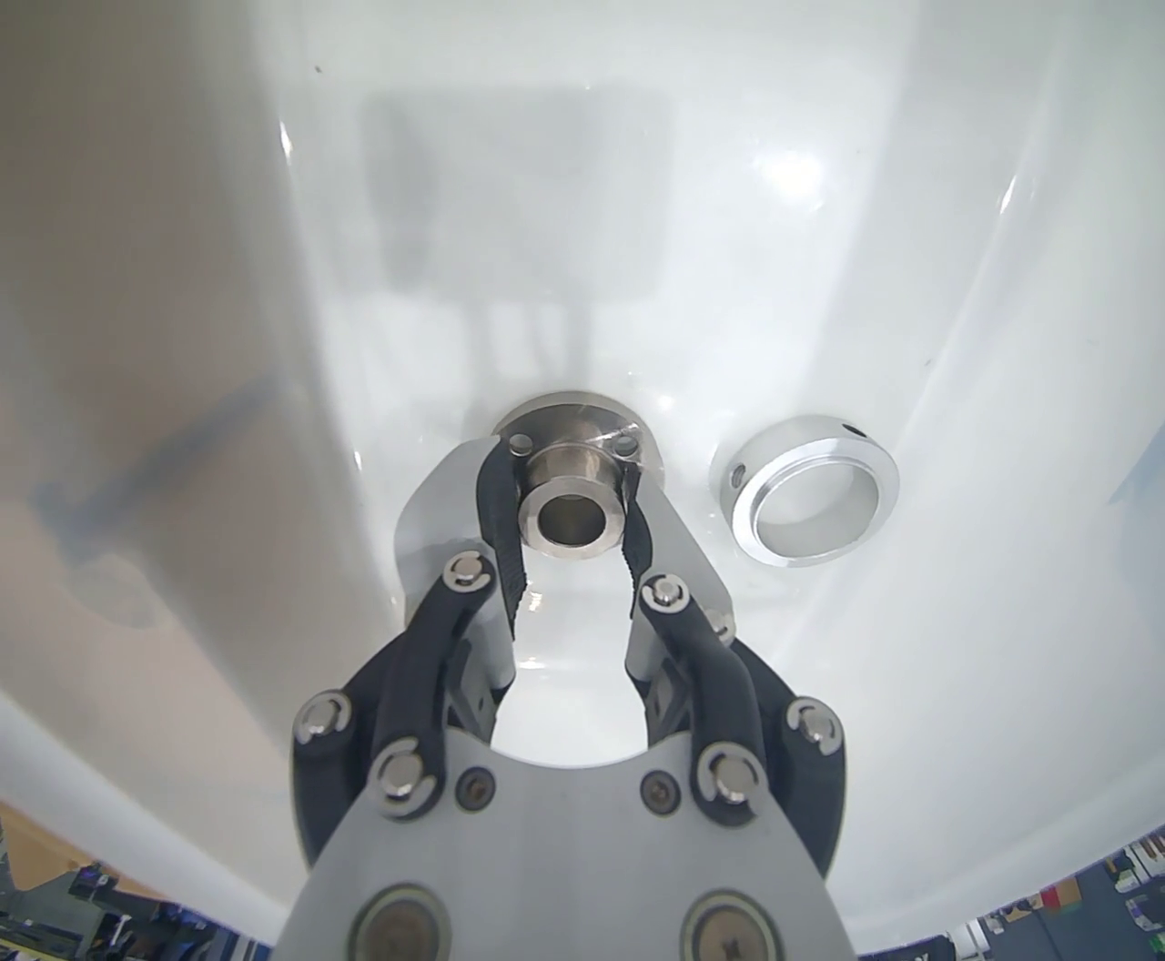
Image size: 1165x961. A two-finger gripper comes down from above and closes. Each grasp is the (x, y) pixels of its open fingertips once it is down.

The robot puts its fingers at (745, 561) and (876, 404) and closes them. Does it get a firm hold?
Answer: Yes

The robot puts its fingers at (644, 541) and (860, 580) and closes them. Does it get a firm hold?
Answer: No

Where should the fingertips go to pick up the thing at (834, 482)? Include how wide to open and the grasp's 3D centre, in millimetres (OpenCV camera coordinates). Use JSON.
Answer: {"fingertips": [[706, 551], [911, 421]], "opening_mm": 73, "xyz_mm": [76, 2, 139]}

